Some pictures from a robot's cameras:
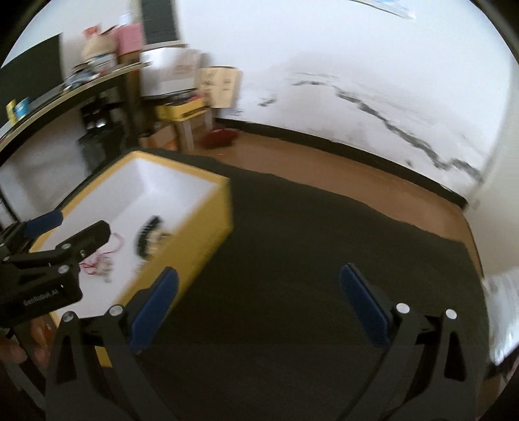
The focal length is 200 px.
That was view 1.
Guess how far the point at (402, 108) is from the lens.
0.995 m
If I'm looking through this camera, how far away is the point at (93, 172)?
1.002 m
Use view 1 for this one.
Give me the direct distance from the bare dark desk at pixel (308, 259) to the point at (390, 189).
1.260 m
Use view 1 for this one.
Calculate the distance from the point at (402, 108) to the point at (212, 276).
1.535 m
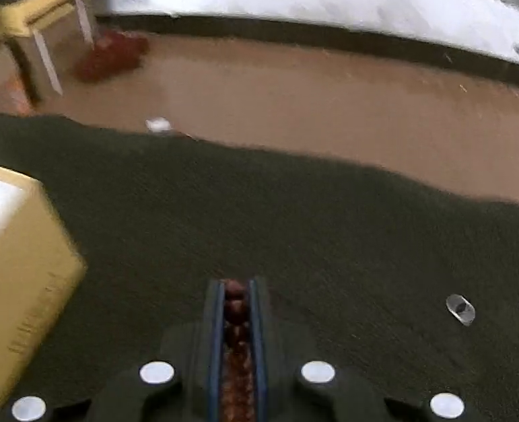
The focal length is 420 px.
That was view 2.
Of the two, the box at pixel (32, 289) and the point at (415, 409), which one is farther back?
The box at pixel (32, 289)
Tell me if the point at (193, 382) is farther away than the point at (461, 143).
No
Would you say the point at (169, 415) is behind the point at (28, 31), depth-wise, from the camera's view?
No
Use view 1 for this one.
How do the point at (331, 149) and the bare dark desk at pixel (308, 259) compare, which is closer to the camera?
The bare dark desk at pixel (308, 259)
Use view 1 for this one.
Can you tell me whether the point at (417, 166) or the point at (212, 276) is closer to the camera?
The point at (212, 276)
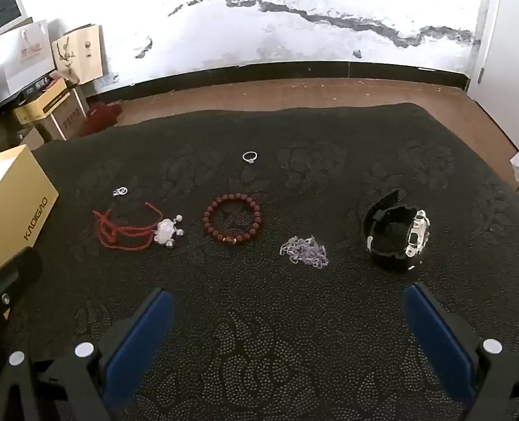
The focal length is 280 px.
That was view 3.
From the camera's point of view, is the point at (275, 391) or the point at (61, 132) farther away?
The point at (61, 132)
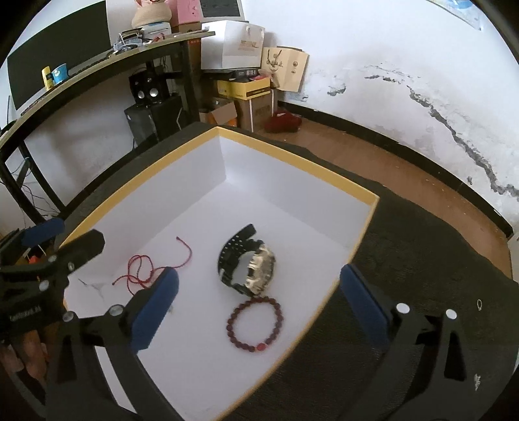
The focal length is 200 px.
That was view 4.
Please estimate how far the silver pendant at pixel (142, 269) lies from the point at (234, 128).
0.415 m
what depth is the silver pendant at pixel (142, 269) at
0.243 m
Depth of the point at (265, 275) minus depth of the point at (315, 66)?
-0.918 m
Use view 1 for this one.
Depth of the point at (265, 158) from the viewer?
1.378 m
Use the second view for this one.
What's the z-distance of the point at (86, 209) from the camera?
0.381 m
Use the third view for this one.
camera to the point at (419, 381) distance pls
0.172 m
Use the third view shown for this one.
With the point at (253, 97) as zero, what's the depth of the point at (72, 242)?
-1.075 m
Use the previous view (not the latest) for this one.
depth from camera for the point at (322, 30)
1.265 m
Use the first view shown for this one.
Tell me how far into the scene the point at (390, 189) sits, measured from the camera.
1.212 m
